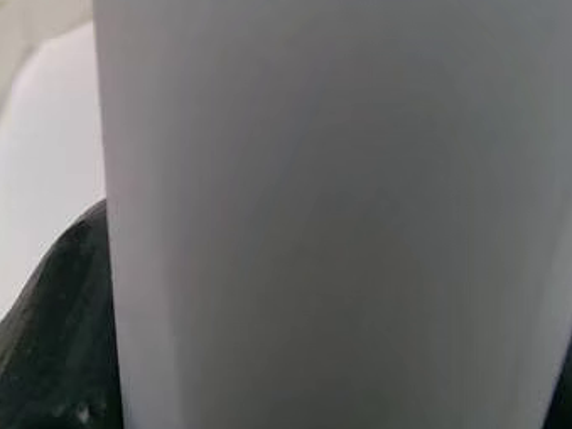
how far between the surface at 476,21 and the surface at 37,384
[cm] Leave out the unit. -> 4.5
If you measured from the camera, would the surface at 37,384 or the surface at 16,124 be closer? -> surface at 37,384
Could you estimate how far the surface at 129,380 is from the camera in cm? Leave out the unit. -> 6.0
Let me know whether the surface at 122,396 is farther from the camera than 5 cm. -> Yes
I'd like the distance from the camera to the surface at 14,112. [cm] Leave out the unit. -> 29.1
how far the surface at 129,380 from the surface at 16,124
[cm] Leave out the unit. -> 24.9
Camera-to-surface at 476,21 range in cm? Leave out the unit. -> 5.0
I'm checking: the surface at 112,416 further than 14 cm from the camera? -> No
